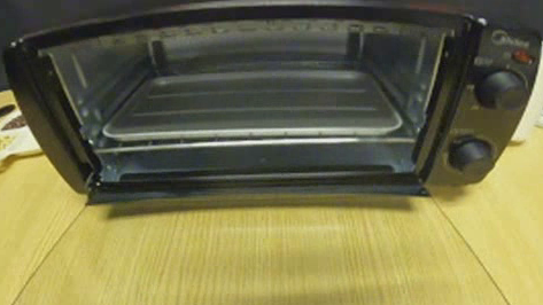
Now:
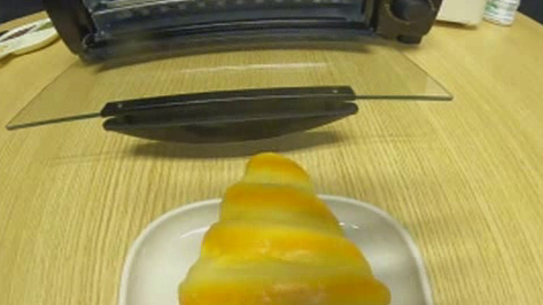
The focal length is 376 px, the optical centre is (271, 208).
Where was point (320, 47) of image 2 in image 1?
[361, 200]
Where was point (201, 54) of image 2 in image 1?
[225, 206]
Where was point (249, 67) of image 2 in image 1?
[281, 233]
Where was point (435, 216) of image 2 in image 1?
out of view
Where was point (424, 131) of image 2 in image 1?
out of view
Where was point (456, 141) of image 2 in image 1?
out of view
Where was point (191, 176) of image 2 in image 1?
out of view
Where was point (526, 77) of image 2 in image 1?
out of view
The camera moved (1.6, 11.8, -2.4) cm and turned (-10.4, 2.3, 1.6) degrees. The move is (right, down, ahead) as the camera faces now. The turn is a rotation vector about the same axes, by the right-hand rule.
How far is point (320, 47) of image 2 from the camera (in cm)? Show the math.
Match in image 1: (361, 200)
Lens distortion: too large to triangulate
Depth ~ 34.7 cm
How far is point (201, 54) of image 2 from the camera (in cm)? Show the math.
Match in image 1: (225, 206)
Lens distortion: too large to triangulate
Depth ~ 34.2 cm
